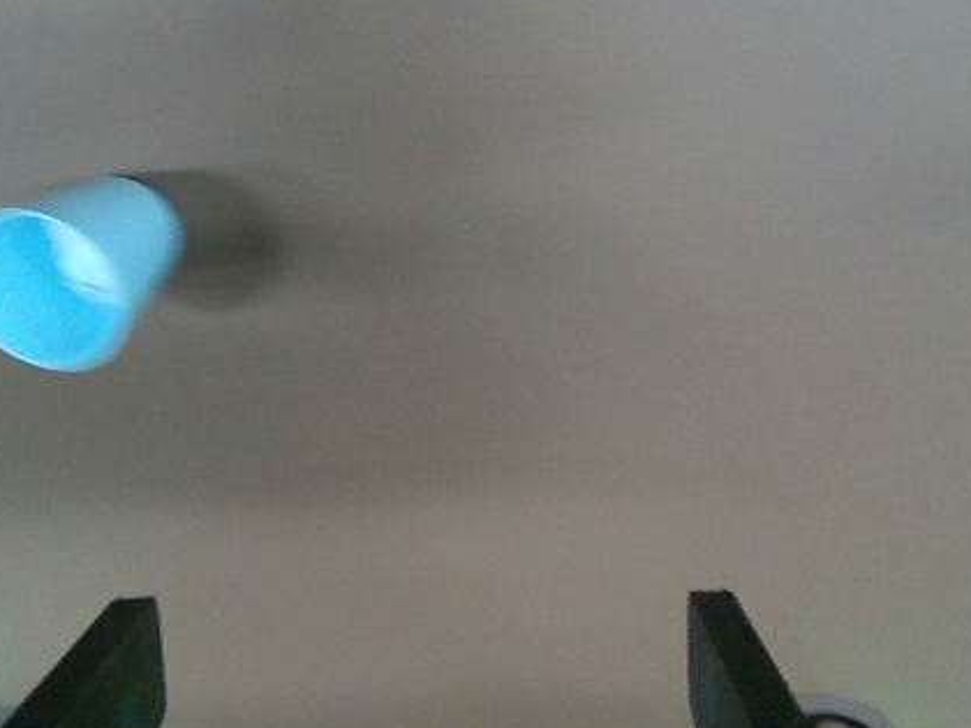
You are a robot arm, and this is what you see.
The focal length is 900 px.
**Question:** What translation, sideways and vertical only, points the jaws at the blue cup located at (x=68, y=283)?
**Answer:** left: 192mm, then up: 26mm

**Question:** how far ahead of the gripper tips is the blue cup located at (x=68, y=283) along its axis
**Answer:** 277mm

